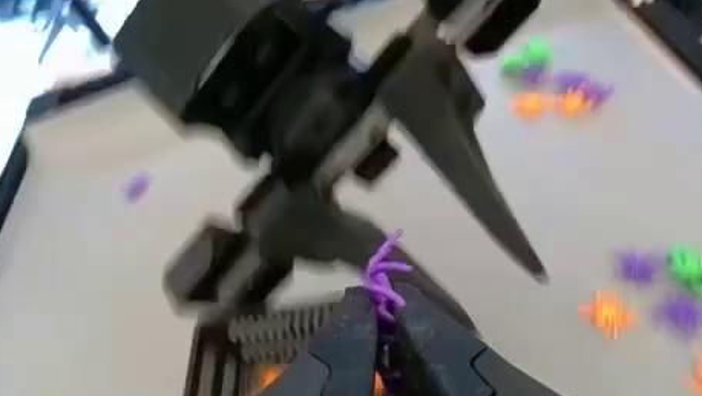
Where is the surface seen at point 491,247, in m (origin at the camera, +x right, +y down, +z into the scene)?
(0.105, 0.038, 0.381)

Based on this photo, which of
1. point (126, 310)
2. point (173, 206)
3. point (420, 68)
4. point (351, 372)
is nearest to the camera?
point (351, 372)

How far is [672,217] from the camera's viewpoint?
365mm

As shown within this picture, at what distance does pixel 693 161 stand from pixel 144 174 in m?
0.508

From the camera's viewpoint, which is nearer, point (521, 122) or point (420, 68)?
point (420, 68)

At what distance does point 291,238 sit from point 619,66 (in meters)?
0.418

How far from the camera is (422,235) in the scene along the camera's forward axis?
403 mm

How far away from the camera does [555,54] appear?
50.3 centimetres

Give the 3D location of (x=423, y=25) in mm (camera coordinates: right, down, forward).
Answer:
(25, -61, 182)

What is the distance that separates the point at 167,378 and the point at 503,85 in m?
0.400

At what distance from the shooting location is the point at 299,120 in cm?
16.8

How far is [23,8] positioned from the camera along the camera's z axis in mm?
2650

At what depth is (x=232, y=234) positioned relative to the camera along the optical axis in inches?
7.53

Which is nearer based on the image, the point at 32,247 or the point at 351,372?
the point at 351,372

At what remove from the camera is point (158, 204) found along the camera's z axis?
0.501 metres

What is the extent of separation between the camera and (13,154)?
60.6 centimetres

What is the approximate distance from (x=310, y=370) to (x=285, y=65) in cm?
12.7

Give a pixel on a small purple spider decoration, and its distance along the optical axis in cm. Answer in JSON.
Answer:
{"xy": [382, 297], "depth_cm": 9.8}
